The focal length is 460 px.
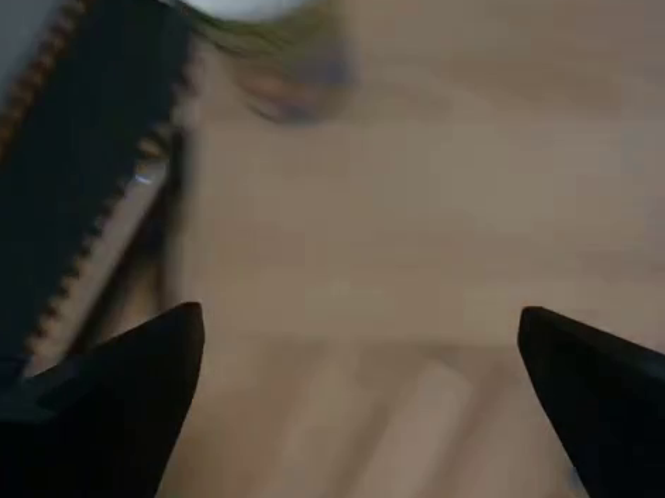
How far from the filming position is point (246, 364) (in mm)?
241

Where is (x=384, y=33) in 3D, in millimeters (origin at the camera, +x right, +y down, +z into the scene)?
(29, -120, 252)

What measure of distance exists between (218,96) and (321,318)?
13.7cm

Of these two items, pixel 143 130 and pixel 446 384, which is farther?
pixel 143 130

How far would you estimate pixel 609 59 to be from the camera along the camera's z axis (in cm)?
23.9

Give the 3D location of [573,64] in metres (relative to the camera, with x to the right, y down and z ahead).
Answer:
(0.128, -0.098, 0.241)

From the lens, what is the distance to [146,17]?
0.879 ft

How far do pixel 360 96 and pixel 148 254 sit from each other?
0.146 m

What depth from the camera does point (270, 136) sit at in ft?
0.826

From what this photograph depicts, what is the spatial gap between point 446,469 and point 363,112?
190 mm

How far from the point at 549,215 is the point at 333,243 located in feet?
0.366

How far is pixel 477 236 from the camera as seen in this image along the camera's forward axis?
23.6 centimetres

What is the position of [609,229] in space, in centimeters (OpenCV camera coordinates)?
(13.9, -1.0, 22.9)

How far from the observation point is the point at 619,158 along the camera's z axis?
23.3 centimetres

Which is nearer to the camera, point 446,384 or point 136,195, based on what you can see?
point 446,384

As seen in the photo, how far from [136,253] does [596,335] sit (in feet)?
0.763

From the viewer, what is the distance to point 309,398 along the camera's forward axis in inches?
9.30

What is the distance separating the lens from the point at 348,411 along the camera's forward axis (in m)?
0.234

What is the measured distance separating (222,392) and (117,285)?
0.279 ft

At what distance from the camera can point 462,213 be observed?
23.7 centimetres

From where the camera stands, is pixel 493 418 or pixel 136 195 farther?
pixel 136 195
